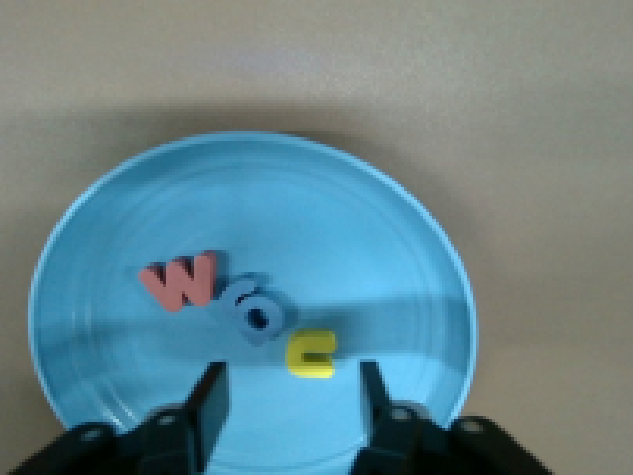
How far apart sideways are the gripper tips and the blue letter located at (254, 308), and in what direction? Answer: Left by 1.9 cm.
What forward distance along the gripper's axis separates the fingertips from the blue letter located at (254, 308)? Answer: 1.6 cm.
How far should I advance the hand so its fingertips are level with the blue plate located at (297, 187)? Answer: 1.2 cm.
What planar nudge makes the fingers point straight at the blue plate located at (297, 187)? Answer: Right by 0.2 cm; up by 8.1 cm.
